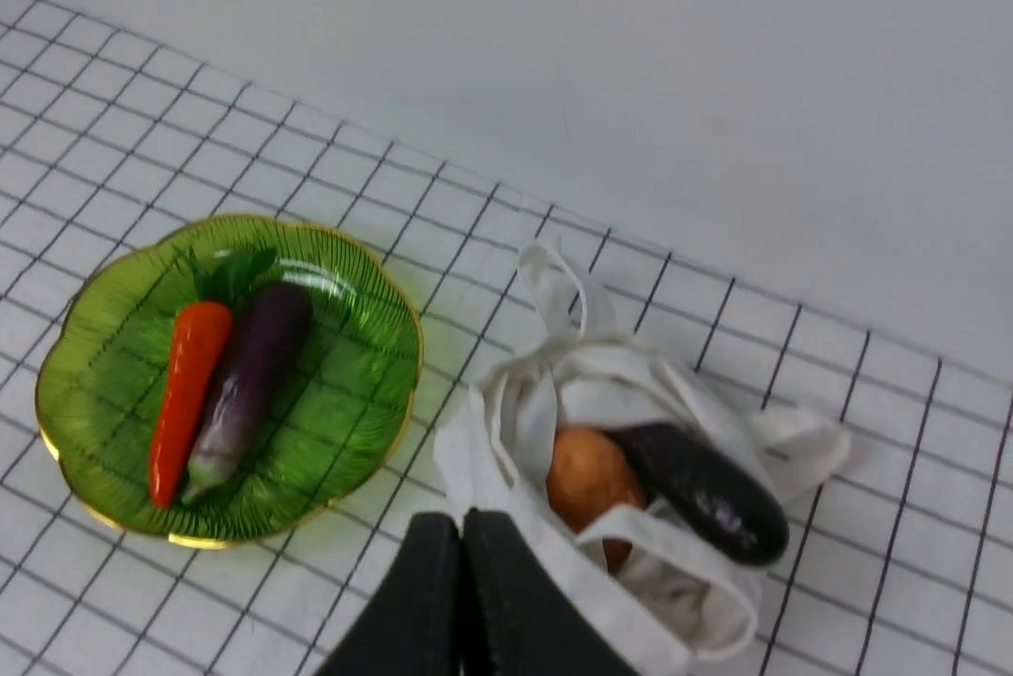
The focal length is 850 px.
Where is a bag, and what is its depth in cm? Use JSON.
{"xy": [672, 611], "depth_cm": 44.3}
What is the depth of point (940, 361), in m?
0.620
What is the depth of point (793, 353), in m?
0.606
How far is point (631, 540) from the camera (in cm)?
40.7
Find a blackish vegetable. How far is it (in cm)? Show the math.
Position in the image: (732, 510)
Opposite edges: (679, 514), (724, 457)
Size in pixels = √((724 - 679)² + (514 - 457)²) = 73 px
Actual size ≈ 4.0 cm
Depth = focal length · actual size / size in pixels = 850 · 4.0 / 73 = 46.6 cm
